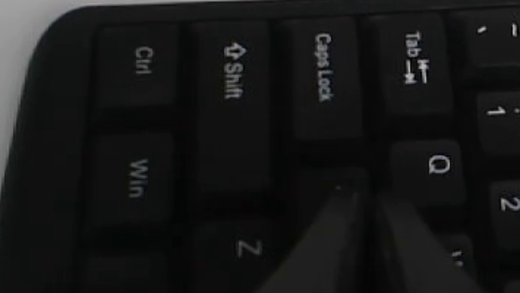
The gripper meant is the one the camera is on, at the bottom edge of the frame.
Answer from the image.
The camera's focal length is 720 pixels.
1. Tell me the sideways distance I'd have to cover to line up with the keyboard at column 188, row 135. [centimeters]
Left: 3.5 cm
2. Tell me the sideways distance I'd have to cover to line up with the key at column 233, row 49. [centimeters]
Left: 2.7 cm
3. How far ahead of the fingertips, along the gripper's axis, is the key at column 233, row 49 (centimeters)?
4.4 cm
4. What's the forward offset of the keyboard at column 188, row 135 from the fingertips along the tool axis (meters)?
0.032 m
